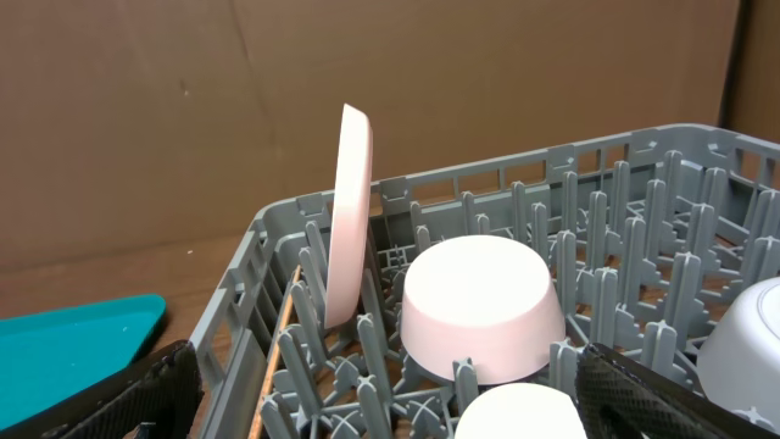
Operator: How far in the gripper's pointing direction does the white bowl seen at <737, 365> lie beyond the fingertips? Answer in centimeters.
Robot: 7.8 cm.
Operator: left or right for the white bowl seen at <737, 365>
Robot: Right.
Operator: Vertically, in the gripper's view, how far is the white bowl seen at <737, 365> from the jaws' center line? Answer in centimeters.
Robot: Down 7.8 cm.
